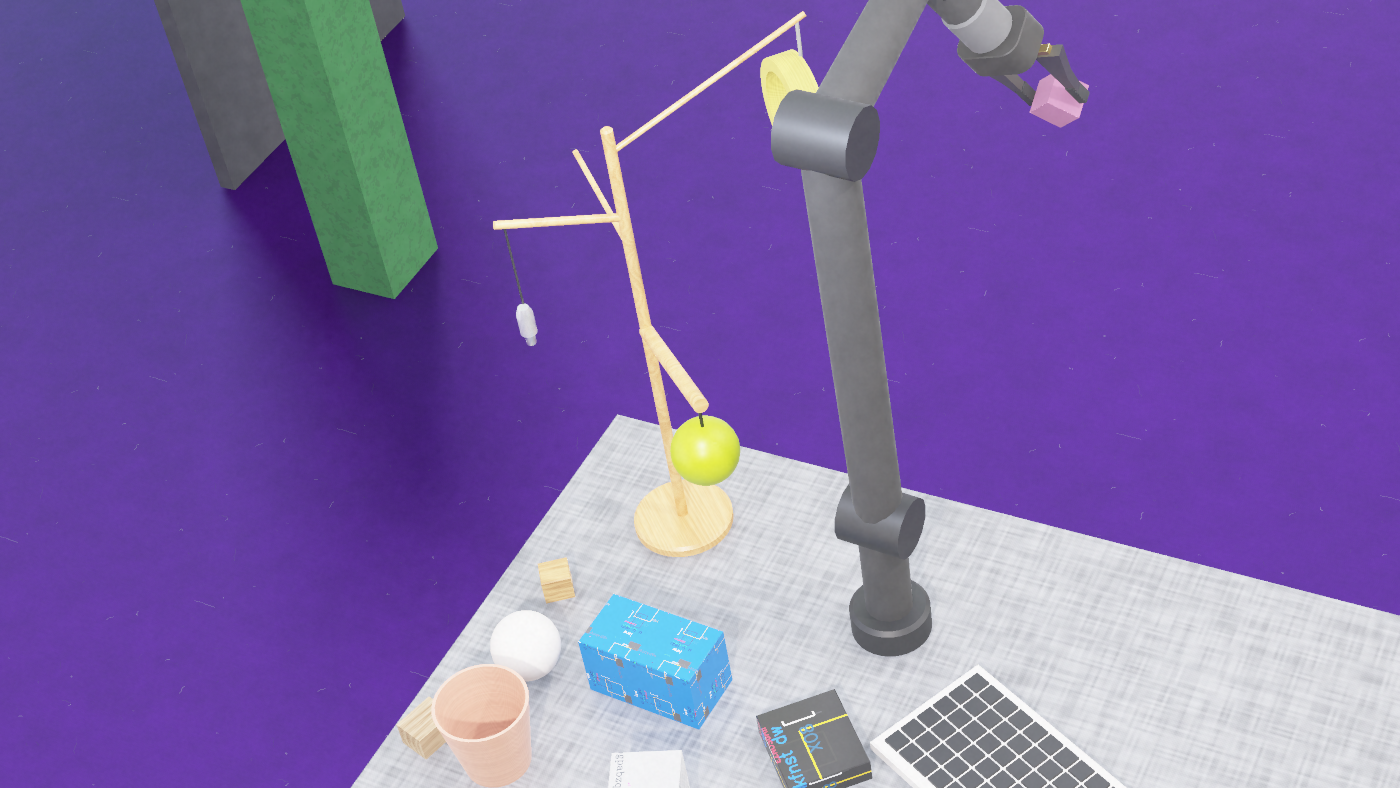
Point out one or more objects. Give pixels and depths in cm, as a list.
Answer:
- box (814, 744): 188.3 cm

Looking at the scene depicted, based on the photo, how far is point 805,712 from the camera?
6.269 feet

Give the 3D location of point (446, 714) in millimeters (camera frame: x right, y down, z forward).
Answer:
(-229, 289, 1918)

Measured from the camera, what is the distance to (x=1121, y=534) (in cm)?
303.5

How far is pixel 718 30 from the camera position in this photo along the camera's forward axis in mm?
4120

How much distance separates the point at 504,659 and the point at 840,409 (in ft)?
1.39

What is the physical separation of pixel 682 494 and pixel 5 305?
2.08 metres

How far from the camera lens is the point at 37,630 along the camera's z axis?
3.18 metres

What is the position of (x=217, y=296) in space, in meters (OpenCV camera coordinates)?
(-0.844, -0.170, 3.717)

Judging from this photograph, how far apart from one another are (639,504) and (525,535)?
1.07 metres

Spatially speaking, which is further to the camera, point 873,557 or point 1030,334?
point 1030,334

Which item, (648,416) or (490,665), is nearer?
(490,665)

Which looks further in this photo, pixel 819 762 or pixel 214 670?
pixel 214 670

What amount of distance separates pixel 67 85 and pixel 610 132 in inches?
109.57

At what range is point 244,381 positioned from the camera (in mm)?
3539

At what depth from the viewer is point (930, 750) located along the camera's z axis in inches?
73.88

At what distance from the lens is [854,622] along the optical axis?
1973 mm

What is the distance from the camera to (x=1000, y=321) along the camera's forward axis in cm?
339.9
